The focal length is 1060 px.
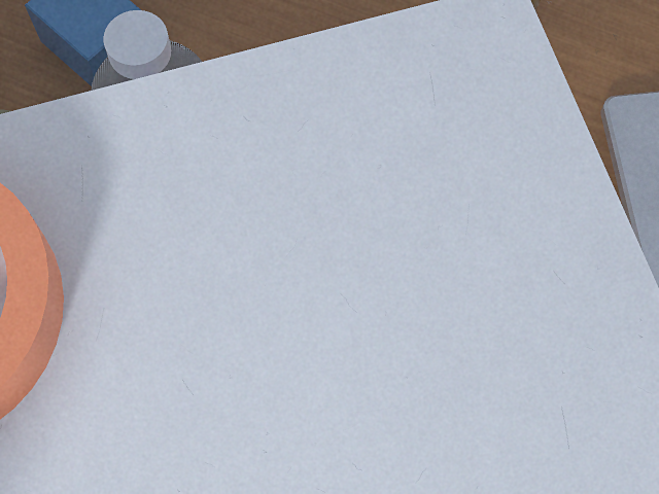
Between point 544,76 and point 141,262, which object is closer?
point 141,262

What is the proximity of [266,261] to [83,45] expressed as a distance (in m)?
0.288

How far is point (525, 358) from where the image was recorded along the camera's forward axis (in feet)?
1.274

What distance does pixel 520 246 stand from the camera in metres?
0.404

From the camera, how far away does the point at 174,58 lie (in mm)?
516

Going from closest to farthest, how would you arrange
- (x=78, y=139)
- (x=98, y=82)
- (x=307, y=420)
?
(x=307, y=420)
(x=78, y=139)
(x=98, y=82)

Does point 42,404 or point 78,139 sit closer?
point 42,404

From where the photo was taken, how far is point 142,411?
380mm

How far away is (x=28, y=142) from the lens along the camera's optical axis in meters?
0.418

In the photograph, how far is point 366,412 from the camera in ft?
1.248

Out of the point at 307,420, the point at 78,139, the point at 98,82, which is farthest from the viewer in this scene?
the point at 98,82

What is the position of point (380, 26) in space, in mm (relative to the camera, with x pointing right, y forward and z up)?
(21, 439, 92)

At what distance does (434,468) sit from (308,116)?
0.483 feet

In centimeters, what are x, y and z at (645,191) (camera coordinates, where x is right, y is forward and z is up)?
(18.9, 63.3, 3.3)

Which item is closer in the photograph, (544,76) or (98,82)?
(544,76)

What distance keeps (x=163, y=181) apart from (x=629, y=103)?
35.5 cm

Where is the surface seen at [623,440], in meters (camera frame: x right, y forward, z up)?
(0.105, 0.378, -0.069)

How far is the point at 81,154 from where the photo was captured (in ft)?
1.365

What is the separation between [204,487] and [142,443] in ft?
0.090

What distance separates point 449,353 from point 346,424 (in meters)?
0.046

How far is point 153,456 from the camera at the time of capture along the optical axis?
14.71 inches

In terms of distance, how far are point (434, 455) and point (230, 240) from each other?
0.111m

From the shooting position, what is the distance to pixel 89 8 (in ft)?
2.096
